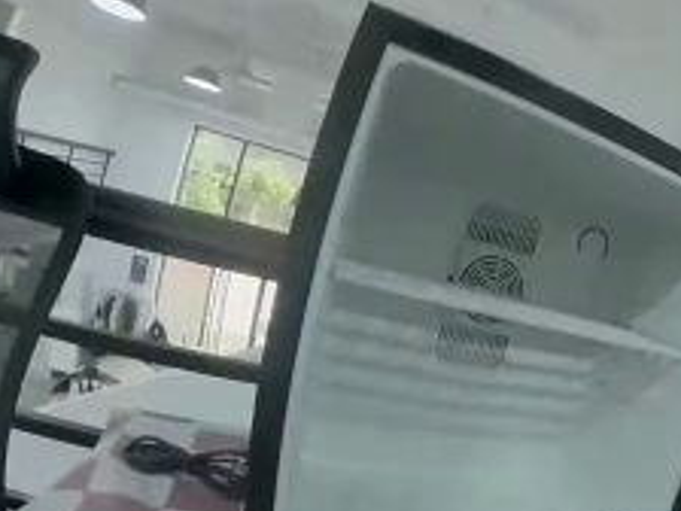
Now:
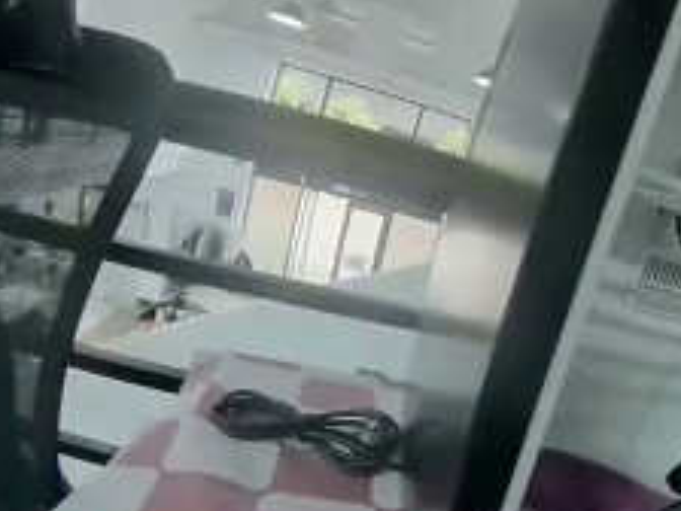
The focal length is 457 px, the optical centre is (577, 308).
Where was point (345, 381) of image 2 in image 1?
[228, 431]
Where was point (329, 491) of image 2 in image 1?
[210, 509]
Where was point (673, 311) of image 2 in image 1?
[473, 363]
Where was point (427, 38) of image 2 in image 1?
hidden
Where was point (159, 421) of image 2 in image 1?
[82, 461]
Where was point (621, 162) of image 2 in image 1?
[312, 288]
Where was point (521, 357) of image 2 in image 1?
[273, 392]
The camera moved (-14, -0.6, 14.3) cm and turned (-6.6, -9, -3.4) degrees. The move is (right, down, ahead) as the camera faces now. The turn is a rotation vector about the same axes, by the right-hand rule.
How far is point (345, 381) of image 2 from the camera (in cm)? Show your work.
In image 1: (228, 431)
Lens distortion: too large to triangulate
Estimated depth ≈ 52.3 cm
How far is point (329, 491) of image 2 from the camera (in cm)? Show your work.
In image 1: (210, 509)
Lens distortion: too large to triangulate
Estimated depth ≈ 35.2 cm
